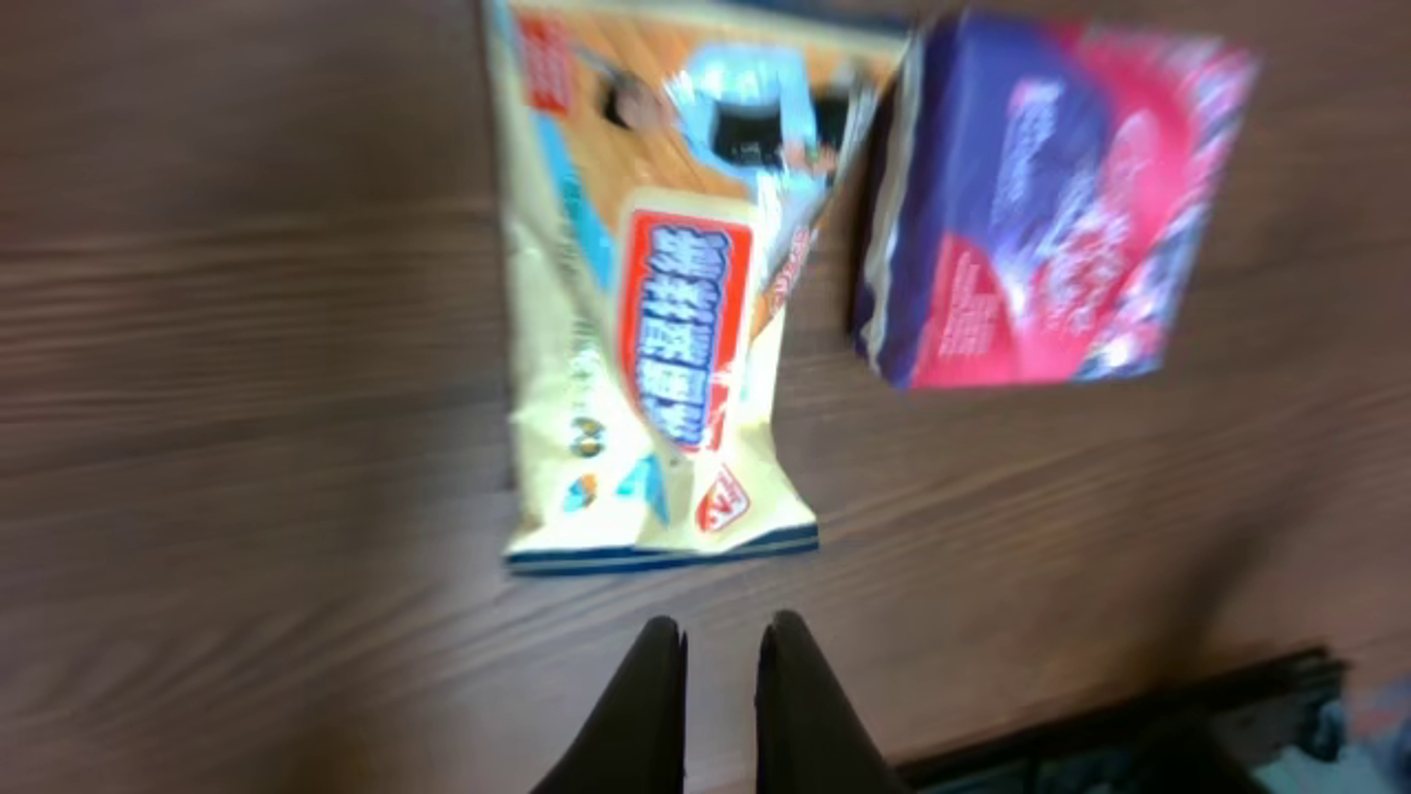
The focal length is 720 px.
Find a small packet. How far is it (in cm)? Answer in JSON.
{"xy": [1061, 124], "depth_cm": 24.7}
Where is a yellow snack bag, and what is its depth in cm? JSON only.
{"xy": [684, 111], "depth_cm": 23.4}
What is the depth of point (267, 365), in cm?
26.5
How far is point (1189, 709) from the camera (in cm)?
46.1
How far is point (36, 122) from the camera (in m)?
0.22
